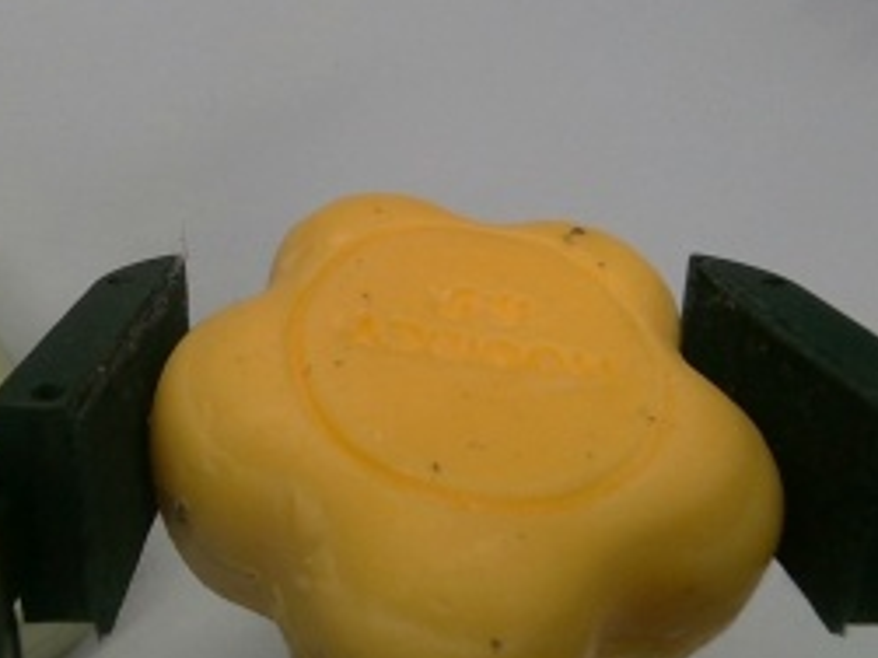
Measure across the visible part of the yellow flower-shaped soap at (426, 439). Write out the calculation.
True size ≈ 6.0 cm
Edges: (152, 439), (760, 439)
Apparent size = 760 - 152 = 608 px
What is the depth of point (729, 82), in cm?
27.8
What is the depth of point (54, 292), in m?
0.216
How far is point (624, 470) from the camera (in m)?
0.066
